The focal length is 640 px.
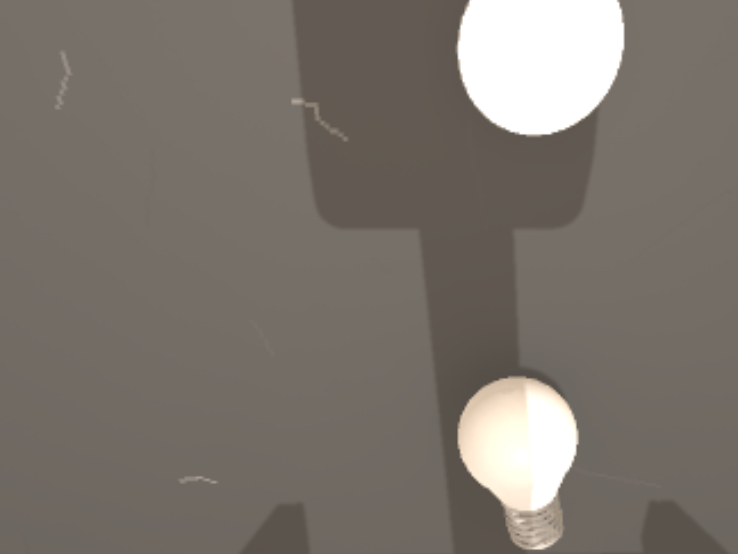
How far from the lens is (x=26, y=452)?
143 mm

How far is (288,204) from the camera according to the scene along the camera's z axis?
0.381 feet

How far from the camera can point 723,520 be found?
0.138m

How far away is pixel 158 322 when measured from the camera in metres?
0.128

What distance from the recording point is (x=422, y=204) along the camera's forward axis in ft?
0.374

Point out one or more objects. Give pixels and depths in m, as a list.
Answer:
- coin [540,42]: 0.101 m
- bulb [520,454]: 0.107 m

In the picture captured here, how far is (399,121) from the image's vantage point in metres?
0.109

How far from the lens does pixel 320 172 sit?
0.372ft
